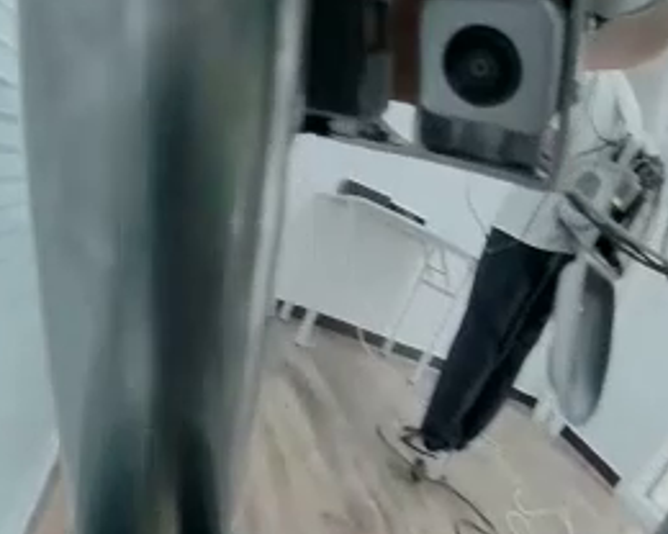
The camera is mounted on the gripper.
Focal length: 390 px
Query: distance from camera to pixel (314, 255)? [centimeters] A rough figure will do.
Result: about 228 centimeters
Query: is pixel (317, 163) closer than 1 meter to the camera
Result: nope
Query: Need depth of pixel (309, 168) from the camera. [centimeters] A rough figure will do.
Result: about 219 centimeters
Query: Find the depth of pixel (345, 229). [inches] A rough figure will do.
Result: about 90 inches
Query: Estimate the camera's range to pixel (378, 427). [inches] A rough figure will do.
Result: about 61 inches
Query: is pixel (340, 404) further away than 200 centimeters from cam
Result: nope
